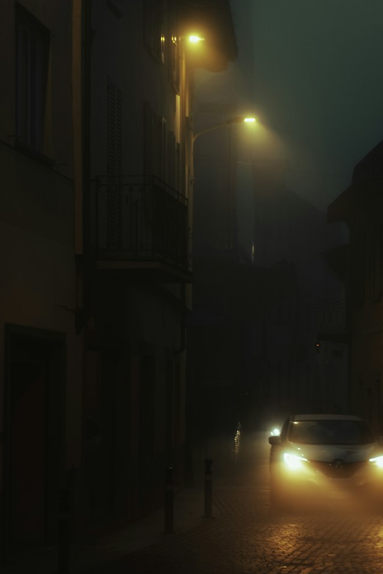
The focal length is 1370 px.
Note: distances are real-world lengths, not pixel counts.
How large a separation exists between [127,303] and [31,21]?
646 cm

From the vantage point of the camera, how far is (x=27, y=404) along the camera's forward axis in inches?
659

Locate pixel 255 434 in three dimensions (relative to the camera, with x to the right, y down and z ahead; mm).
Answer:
(2810, 6451, 59694)

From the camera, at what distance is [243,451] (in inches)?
1699

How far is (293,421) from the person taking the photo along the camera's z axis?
22.4 meters

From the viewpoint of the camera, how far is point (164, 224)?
20.5 m

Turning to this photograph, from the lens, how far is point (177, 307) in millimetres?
28210

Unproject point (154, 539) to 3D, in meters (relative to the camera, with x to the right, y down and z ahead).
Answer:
(-0.47, 3.17, 17.06)

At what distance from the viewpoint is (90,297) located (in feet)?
60.0

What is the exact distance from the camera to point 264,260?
252ft

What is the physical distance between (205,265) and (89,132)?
36862 millimetres

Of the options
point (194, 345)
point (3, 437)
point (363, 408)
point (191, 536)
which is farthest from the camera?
point (194, 345)

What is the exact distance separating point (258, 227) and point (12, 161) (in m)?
60.5

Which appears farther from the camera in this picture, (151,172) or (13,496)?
(151,172)

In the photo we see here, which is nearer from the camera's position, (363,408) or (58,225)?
(58,225)

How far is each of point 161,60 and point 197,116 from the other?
37.0 metres

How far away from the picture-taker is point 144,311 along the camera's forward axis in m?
23.4

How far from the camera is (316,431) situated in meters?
22.1

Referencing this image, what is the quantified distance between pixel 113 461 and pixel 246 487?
6313mm

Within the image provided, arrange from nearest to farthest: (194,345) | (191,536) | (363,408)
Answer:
(191,536) < (363,408) < (194,345)

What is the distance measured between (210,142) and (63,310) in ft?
148

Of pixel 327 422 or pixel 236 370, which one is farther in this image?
pixel 236 370

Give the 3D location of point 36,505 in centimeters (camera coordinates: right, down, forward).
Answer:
(-189, 266, 1661)
